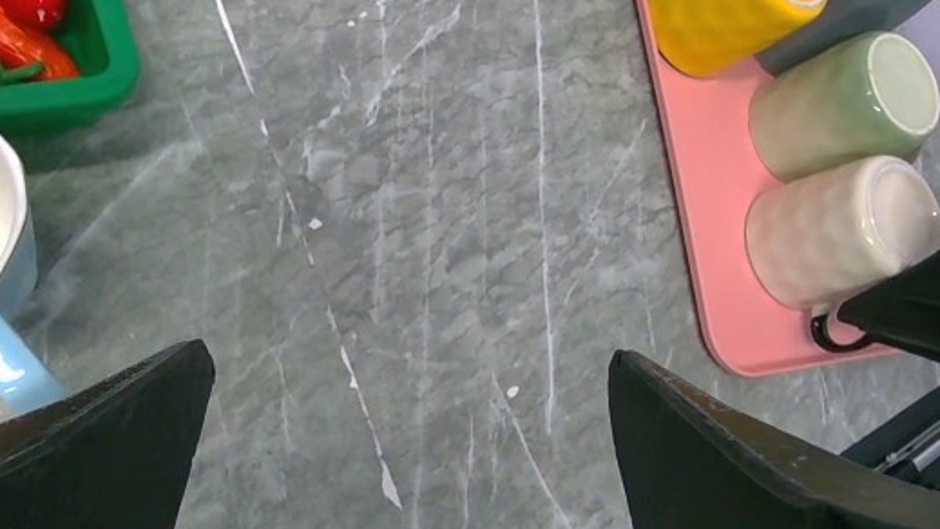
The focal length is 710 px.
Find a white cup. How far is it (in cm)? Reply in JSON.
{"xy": [841, 229], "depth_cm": 43.0}
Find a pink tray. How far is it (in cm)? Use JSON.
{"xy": [756, 337], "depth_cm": 47.9}
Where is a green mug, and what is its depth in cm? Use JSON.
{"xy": [861, 100], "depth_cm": 44.7}
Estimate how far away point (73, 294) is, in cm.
31.7
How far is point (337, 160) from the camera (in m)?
0.38
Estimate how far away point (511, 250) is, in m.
0.41
